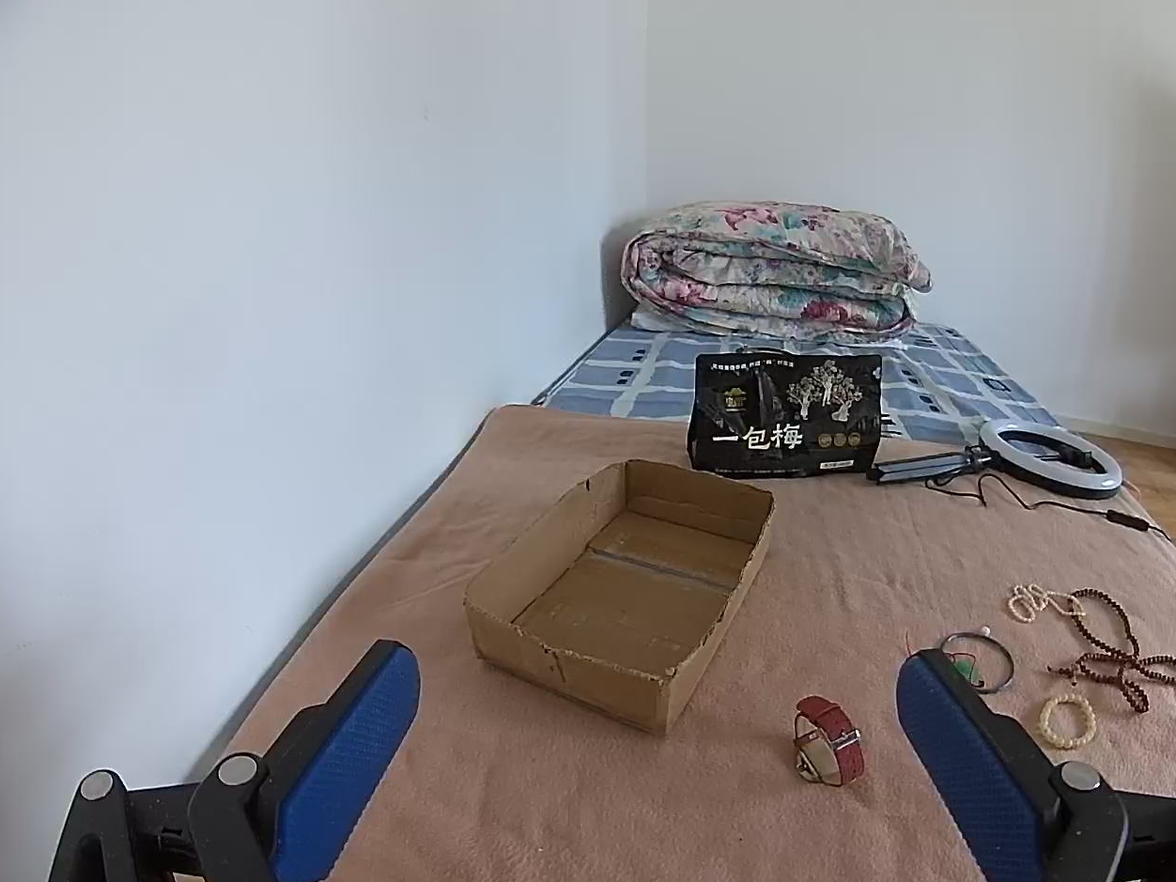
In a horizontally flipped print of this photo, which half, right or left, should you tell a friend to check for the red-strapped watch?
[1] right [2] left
[2] left
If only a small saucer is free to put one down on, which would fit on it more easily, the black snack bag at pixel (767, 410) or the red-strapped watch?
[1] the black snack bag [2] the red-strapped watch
[2] the red-strapped watch
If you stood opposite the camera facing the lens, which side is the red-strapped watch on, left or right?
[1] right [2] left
[2] left
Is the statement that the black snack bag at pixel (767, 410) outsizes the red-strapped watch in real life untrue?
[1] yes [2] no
[2] no
